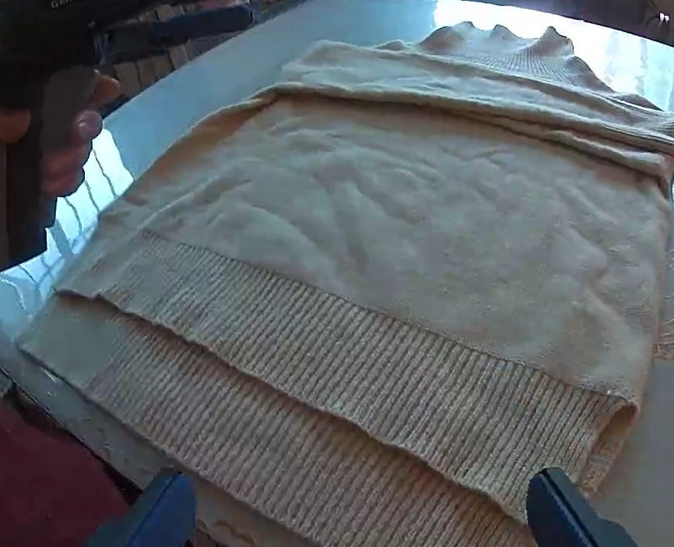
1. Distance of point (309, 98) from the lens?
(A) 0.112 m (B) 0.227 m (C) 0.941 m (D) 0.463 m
(D)
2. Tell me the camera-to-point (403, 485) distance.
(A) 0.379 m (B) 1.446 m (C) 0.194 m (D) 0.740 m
(C)
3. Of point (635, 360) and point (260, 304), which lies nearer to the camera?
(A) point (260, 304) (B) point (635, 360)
(B)
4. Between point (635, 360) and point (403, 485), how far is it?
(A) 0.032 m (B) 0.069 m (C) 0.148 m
(C)
